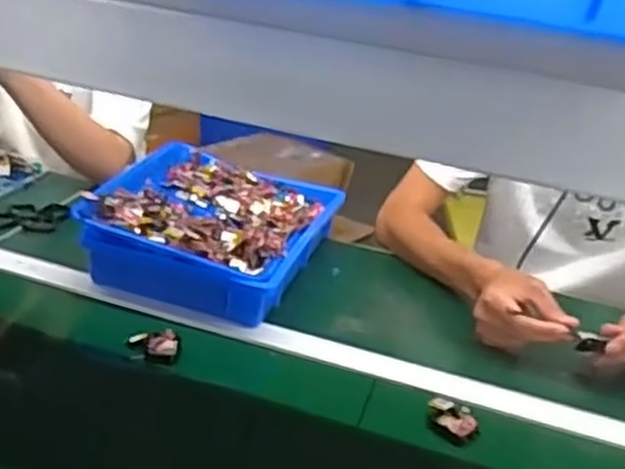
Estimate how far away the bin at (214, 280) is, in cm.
101.6
